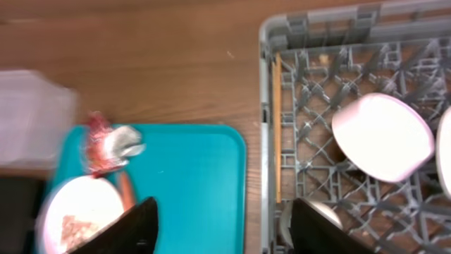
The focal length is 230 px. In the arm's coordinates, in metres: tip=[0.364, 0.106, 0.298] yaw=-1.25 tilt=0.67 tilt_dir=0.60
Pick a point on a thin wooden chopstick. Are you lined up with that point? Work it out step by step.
Thin wooden chopstick: at (276, 65)
Where the gripper would land if lowered vertically: (263, 184)
Gap right in the picture ≈ 0.031 m
Gap up in the picture ≈ 0.205 m
Picture right, in the arm's axes = (cos(yaw), sin(yaw)) = (cos(-1.25), sin(-1.25)) = (0.315, -0.949)
Picture up, in the arm's axes = (-sin(yaw), cos(yaw)) = (0.949, 0.315)
Move = gap right * picture right + gap up * picture up = 0.031 * (0.315, -0.949) + 0.205 * (0.949, 0.315) = (0.204, 0.035) m
Target = tip + move = (0.364, 0.106) + (0.204, 0.035) = (0.568, 0.141) m
Length of the move = sqrt(0.204^2 + 0.035^2) = 0.207 m
Lined up (within 0.02 m)? 0.207 >= 0.02, so no
